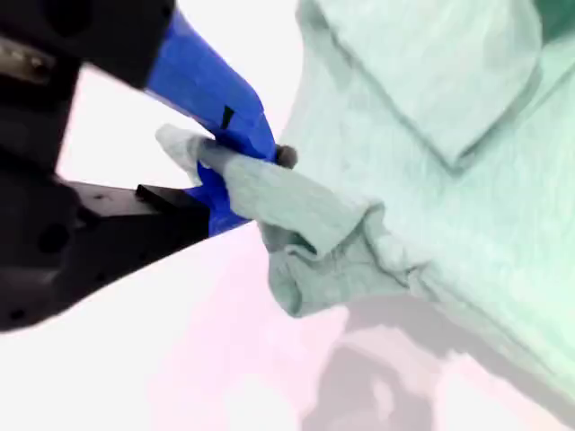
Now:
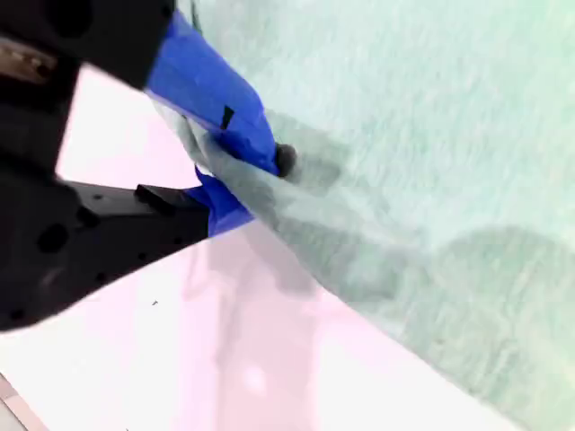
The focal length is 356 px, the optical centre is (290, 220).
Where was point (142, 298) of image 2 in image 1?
out of view
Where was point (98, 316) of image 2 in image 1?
out of view
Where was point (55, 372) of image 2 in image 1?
out of view
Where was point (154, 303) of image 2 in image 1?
out of view
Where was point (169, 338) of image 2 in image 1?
out of view
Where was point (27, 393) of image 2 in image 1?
out of view
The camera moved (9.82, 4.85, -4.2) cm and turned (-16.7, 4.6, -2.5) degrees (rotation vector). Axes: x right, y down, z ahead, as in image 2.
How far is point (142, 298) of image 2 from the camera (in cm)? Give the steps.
In image 1: out of view, so can't triangulate
Depth by eye: about 18.0 cm
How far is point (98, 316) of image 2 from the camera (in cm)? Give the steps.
In image 1: out of view, so can't triangulate
Depth by eye: about 20.1 cm
